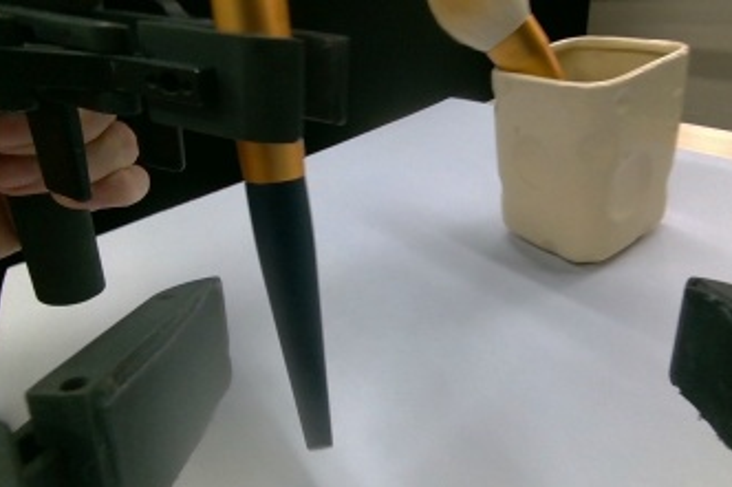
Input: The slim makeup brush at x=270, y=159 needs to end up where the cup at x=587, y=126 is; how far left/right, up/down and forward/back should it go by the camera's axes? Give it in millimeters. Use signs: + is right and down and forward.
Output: +120, -40, +112
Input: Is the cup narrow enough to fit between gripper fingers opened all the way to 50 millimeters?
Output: No
